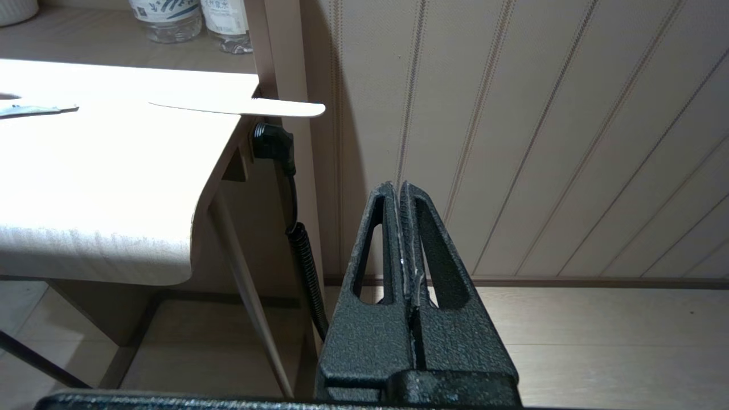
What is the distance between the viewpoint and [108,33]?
0.463 meters

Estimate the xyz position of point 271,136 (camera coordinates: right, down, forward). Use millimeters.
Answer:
(-99, -68, 379)

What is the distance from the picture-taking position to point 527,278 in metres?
1.180

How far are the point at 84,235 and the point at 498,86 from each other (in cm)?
64.3

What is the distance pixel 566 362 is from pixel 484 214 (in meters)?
0.484

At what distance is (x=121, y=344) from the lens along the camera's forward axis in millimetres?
922

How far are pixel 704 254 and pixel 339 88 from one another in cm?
122.7

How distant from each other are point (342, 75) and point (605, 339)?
1.038 m

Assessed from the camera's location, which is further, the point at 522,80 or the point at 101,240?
the point at 522,80

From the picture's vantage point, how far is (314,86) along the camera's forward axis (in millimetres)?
652

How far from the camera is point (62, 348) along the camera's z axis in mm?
912

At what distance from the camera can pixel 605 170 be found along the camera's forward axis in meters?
0.829

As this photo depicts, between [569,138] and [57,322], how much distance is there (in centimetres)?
133.2

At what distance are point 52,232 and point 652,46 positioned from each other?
845mm

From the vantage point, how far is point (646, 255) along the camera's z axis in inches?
43.39

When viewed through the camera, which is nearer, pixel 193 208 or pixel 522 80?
pixel 193 208

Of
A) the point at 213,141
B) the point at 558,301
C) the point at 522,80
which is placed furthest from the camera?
the point at 558,301

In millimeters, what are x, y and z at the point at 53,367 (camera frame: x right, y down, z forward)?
(-625, 330, 722)

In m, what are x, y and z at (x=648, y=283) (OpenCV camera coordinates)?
(0.930, 0.269, 1.201)

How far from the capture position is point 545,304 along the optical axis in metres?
1.110

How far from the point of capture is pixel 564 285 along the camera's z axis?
1178 millimetres

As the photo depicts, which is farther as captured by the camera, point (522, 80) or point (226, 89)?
point (522, 80)

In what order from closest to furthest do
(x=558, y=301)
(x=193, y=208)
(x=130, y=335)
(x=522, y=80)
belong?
(x=193, y=208) < (x=522, y=80) < (x=130, y=335) < (x=558, y=301)
